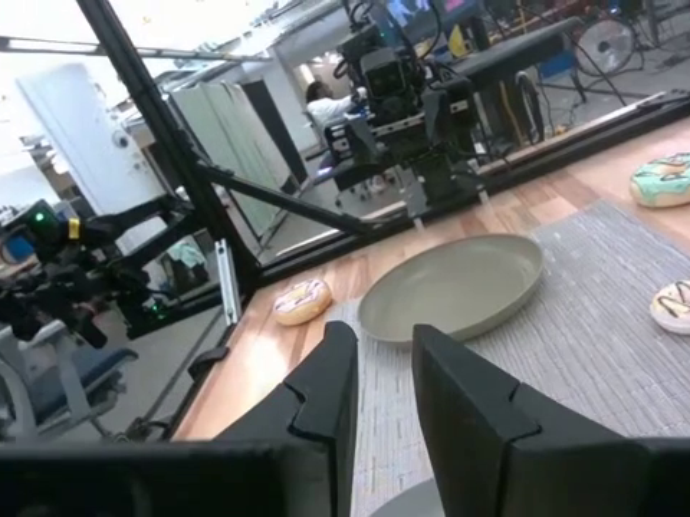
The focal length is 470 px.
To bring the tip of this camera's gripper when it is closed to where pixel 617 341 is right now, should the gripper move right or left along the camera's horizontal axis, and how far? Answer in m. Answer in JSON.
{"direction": "right", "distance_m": 0.191}

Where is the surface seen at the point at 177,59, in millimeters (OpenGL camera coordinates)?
(-1667, 1980, -4598)

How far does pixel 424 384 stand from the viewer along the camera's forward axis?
93 millimetres

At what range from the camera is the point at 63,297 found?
0.74 meters

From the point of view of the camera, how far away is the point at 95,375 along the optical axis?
1.79 metres

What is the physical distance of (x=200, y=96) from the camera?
4.04 meters

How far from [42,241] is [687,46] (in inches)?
189.69

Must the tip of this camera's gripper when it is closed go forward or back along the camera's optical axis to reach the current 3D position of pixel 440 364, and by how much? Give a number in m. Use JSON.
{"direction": "back", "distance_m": 0.027}

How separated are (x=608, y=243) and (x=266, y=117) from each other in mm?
4631

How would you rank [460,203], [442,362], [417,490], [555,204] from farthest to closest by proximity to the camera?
[460,203], [555,204], [417,490], [442,362]

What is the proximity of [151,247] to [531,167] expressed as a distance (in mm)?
697

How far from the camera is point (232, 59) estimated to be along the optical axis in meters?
4.66

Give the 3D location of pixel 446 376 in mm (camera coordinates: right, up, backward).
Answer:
(17, -20, -79)

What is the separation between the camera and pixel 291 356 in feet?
1.79

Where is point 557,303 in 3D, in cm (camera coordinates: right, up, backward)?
(18.8, -4.0, -41.2)

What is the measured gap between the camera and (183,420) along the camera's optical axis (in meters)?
0.52

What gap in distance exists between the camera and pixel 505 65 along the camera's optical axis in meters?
1.24

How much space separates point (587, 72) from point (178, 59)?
12.702ft

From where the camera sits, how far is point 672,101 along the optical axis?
68.9 centimetres

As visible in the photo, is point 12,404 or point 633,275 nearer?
point 633,275

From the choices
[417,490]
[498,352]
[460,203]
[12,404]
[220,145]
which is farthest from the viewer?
[220,145]

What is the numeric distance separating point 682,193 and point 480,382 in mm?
493

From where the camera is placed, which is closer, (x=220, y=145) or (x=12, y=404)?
(x=12, y=404)

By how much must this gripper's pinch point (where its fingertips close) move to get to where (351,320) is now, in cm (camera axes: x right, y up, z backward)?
(-0.1, -5.6, -45.0)

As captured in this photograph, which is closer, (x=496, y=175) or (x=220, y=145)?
(x=496, y=175)

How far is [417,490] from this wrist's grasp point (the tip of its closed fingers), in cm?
23.5

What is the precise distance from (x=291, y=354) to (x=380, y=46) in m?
0.41
